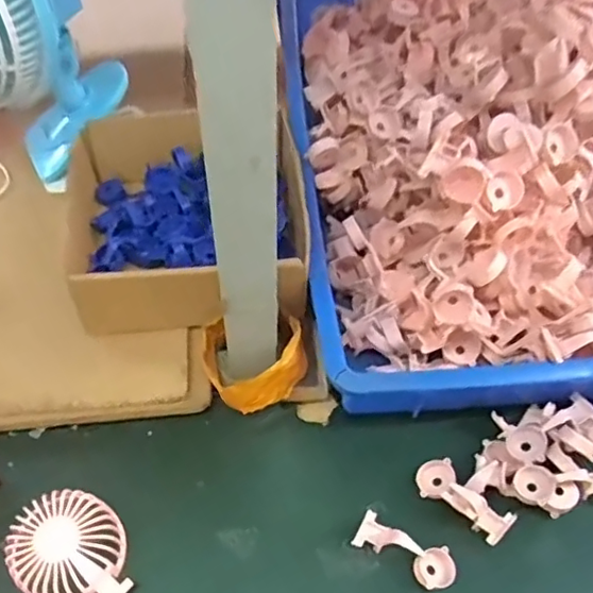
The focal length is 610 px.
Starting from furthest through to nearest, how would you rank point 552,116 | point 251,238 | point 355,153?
point 355,153 → point 552,116 → point 251,238

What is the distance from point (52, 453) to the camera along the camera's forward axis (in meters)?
0.482

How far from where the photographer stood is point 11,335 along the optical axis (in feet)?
1.728

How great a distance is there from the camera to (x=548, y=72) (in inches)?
20.61

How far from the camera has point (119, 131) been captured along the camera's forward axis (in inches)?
24.70

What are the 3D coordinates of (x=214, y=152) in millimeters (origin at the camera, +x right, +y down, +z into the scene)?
(-46, -72, 352)

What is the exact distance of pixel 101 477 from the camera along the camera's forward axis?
1.539 feet

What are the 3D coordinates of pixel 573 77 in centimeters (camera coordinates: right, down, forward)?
(19.6, -14.7, 51.4)

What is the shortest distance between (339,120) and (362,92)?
33 millimetres

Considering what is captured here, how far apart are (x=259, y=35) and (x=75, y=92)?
386 mm

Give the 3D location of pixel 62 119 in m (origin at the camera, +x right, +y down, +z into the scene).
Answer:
(-0.242, -0.172, 0.660)

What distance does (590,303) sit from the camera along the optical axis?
1.564 ft

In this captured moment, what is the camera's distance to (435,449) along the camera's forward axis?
1.609 feet

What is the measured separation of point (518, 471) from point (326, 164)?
31.2cm

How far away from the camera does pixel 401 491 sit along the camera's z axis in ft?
1.538

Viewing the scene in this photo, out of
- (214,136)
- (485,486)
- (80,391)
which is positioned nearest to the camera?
(214,136)

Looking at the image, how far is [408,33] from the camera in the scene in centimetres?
64.7

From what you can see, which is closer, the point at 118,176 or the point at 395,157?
the point at 395,157

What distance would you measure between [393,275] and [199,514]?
249 millimetres

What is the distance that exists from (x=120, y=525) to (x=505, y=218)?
0.377m

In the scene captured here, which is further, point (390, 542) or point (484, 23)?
point (484, 23)

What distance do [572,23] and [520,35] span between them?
0.121 feet

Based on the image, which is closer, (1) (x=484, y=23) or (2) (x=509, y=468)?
(2) (x=509, y=468)
